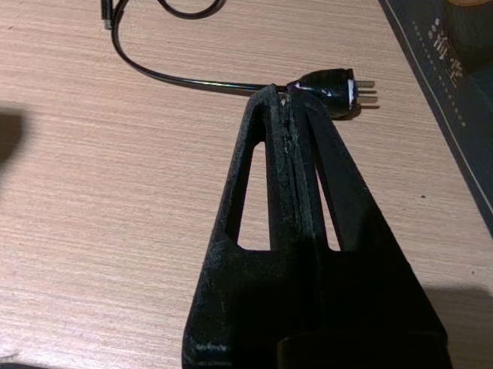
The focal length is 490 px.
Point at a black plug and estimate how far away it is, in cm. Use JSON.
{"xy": [342, 91], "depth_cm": 32.7}
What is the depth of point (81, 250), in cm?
28.1
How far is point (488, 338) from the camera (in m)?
0.264
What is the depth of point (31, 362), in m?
0.245
